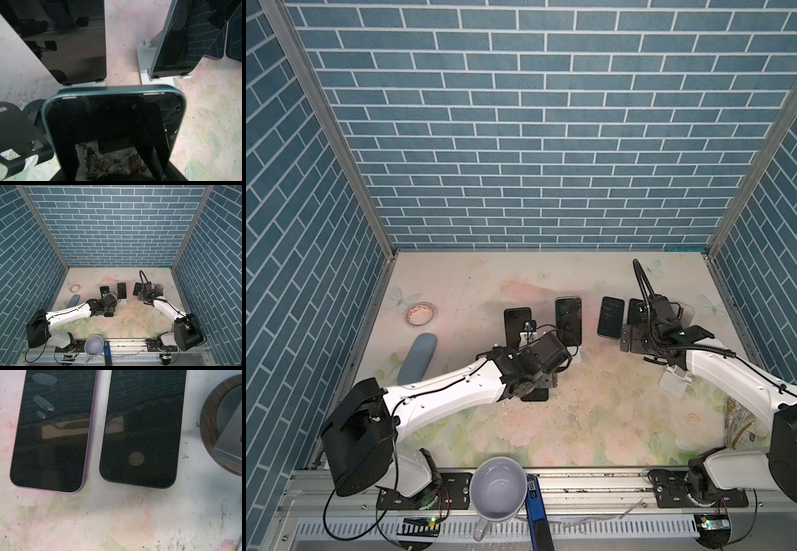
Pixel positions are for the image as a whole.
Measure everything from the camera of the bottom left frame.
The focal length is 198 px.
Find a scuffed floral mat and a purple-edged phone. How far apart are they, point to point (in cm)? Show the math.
Scuffed floral mat: pixel (106, 545), depth ≈ 18.2 cm
Purple-edged phone: pixel (53, 415), depth ≈ 19.1 cm
Offset in the image plane ≈ 12.5 cm
Depth offset = 19.1 - 18.2 = 0.9 cm
Distance = √(offset in the image plane² + depth offset²) = √(12.5² + 0.9²) = 12.5 cm
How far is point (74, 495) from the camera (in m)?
0.189
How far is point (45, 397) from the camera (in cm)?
19.3
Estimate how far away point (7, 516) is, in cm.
18.9
